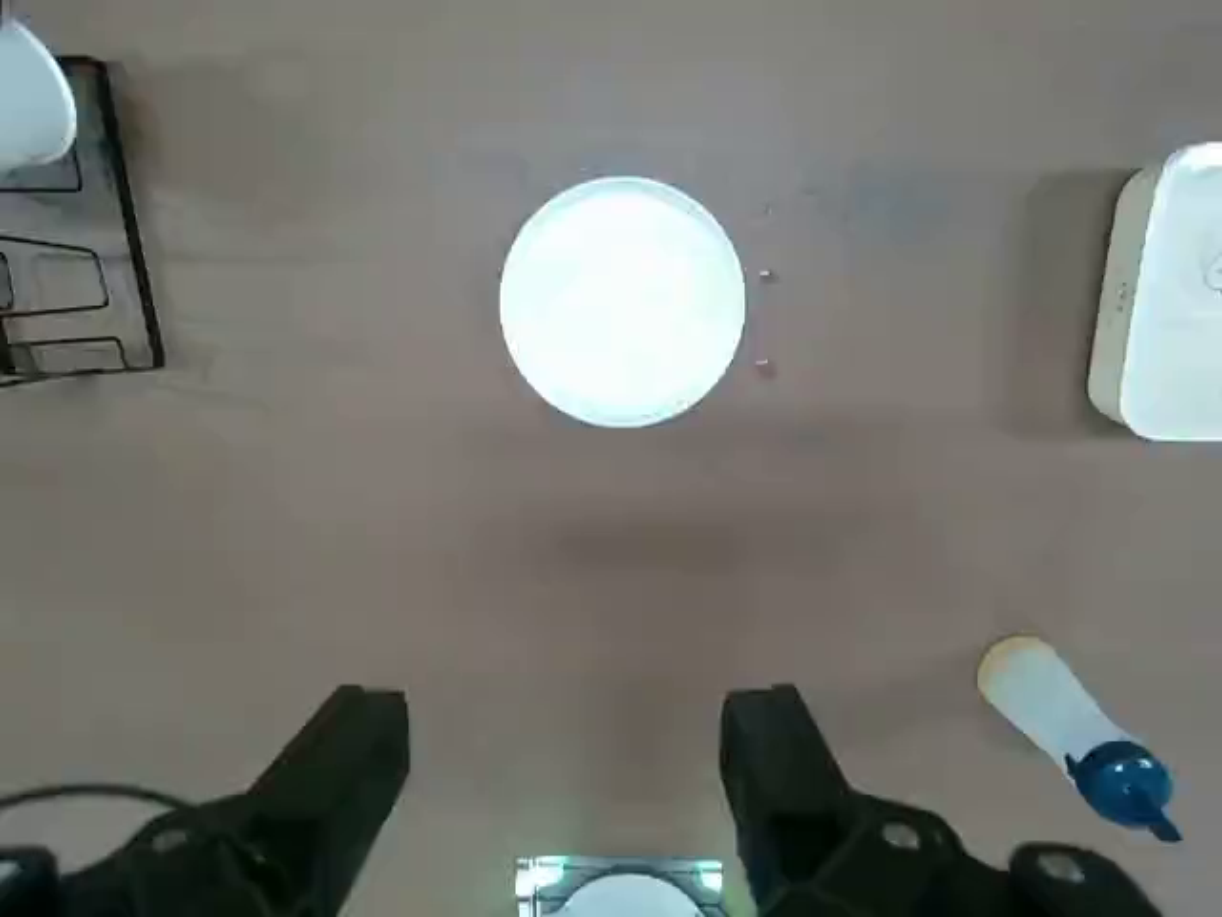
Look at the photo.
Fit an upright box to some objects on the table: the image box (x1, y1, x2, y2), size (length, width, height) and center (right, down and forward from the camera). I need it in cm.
1. white round plate: [500, 178, 747, 428], [18.0, 17.8, 1.8], [0.9, -11.7, 56.3] cm
2. white plastic container: [978, 636, 1132, 776], [6.5, 3.1, 12.5], [33.4, 18.5, 57.0] cm

